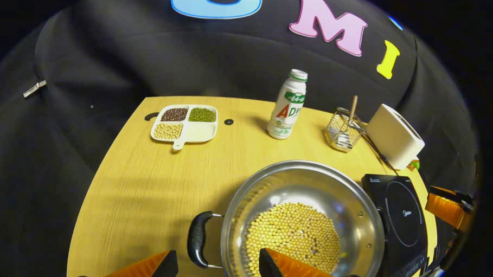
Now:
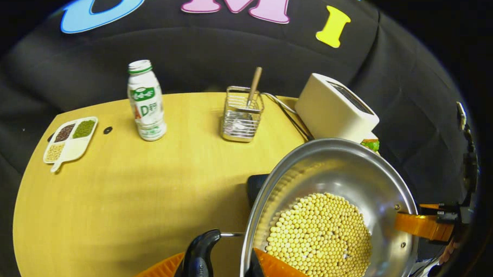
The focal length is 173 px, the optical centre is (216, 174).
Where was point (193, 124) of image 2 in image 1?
[307, 132]
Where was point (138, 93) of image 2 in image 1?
[296, 96]
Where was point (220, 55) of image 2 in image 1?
[312, 76]
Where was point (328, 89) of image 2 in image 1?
[395, 119]
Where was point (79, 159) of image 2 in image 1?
[206, 142]
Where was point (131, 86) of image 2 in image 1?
[291, 89]
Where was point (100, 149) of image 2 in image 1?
[226, 137]
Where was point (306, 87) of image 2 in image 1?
[376, 114]
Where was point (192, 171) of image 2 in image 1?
hidden
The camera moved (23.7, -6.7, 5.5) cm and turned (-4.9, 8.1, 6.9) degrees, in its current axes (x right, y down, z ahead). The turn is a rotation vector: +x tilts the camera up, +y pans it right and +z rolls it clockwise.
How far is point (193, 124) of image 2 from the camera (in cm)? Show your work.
In image 1: (307, 132)
Lens distortion: too large to triangulate
Depth: about 41.1 cm
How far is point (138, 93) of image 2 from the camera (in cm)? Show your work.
In image 1: (296, 96)
Lens distortion: too large to triangulate
Depth: about 25.4 cm
